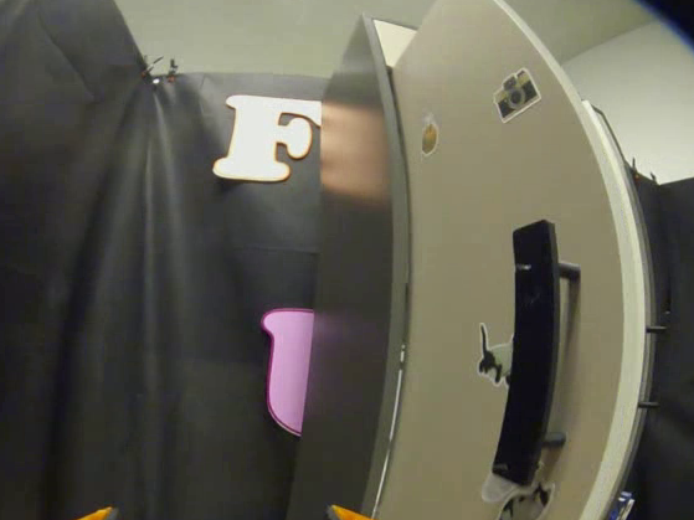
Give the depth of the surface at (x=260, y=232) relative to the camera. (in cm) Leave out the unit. 87.2
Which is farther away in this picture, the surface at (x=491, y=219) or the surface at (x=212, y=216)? surface at (x=212, y=216)
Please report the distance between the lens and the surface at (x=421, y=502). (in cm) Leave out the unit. 28.3
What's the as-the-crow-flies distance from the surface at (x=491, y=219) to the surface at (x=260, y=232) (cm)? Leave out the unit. 65.4
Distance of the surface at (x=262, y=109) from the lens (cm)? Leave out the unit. 96.7
